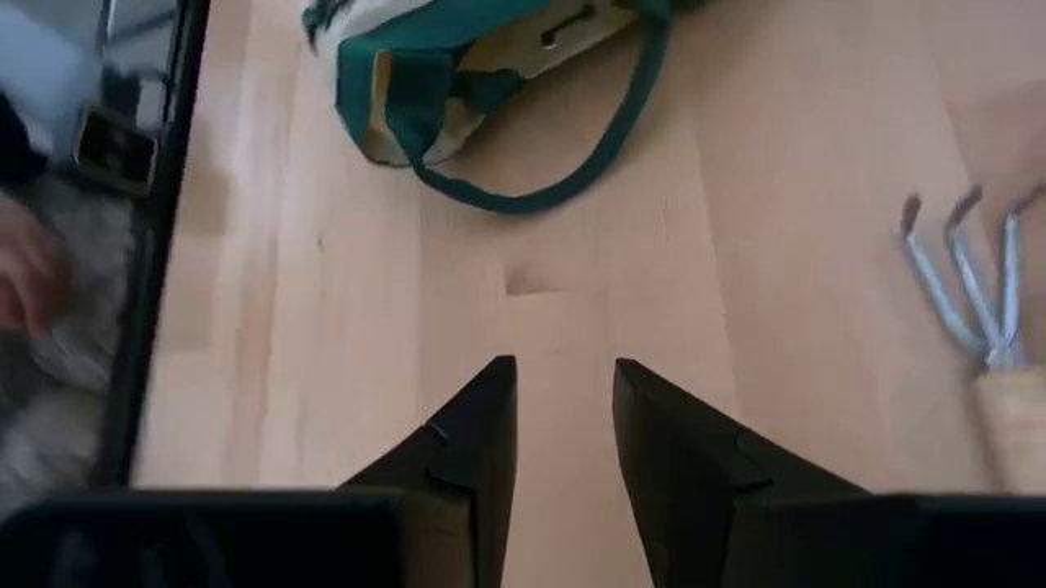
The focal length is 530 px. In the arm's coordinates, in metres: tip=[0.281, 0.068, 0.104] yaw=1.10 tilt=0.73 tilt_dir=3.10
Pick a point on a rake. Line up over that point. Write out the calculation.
Rake: pixel (968, 281)
Going straight down, the gripper lands at: (648, 415)
Gap right in the picture ≈ 0.115 m
Gap up in the picture ≈ 0.044 m
Picture right, in the arm's axes = (cos(yaw), sin(yaw)) = (cos(1.10), sin(1.10)) = (0.454, 0.891)
Picture up, in the arm's axes = (-sin(yaw), cos(yaw)) = (-0.891, 0.454)
Move = gap right * picture right + gap up * picture up = 0.115 * (0.454, 0.891) + 0.044 * (-0.891, 0.454) = (0.013, 0.122) m
Goal = tip + move = (0.281, 0.068) + (0.013, 0.122) = (0.294, 0.190) m
Length of the move = sqrt(0.013^2 + 0.122^2) = 0.123 m
Lined up before the move (within 0.02 m)? 0.123 >= 0.02, so no
